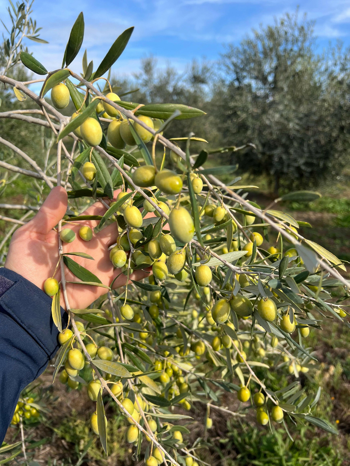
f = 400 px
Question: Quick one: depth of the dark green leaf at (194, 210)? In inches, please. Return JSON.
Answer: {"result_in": 11.2}

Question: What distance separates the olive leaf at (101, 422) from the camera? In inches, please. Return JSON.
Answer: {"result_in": 15.4}

